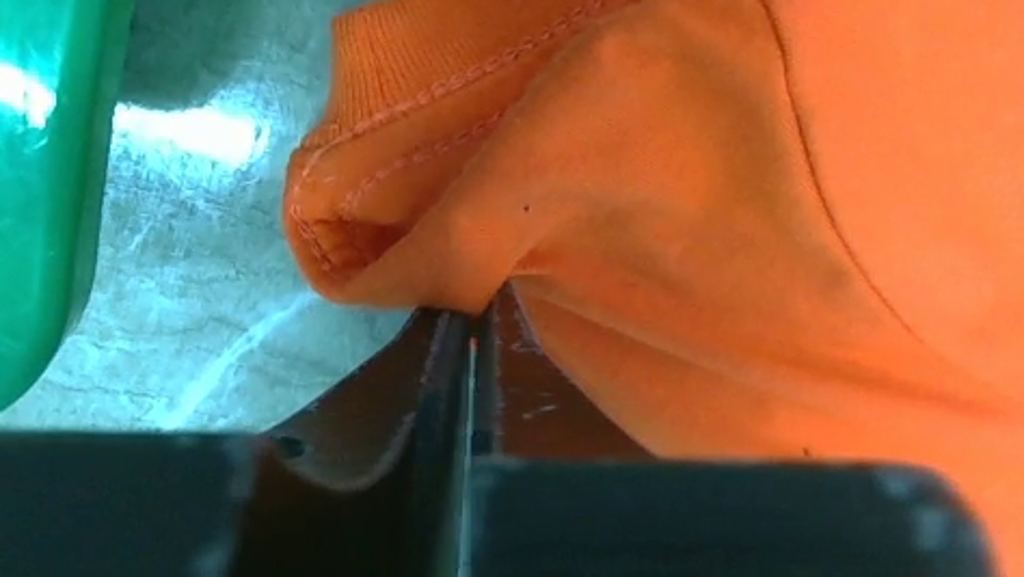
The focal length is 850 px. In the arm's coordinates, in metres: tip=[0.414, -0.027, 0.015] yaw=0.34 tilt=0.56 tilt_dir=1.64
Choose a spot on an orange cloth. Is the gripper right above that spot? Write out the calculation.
Orange cloth: pixel (813, 122)
Spot straight below the gripper: (477, 293)
Gap right in the picture ≈ 0.055 m
Gap up in the picture ≈ 0.032 m
Picture right, in the arm's axes = (cos(yaw), sin(yaw)) = (cos(0.34), sin(0.34)) = (0.943, 0.333)
Picture up, in the arm's axes = (-sin(yaw), cos(yaw)) = (-0.333, 0.943)
Move = gap right × picture right + gap up × picture up = 0.055 × (0.943, 0.333) + 0.032 × (-0.333, 0.943) = (0.041, 0.048) m
Goal = tip + move = (0.414, -0.027) + (0.041, 0.048) = (0.455, 0.021) m
Distance to move = √(0.041² + 0.048²) = 0.063 m
Lined up (within 0.02 m)? 0.063 ≥ 0.02, so no
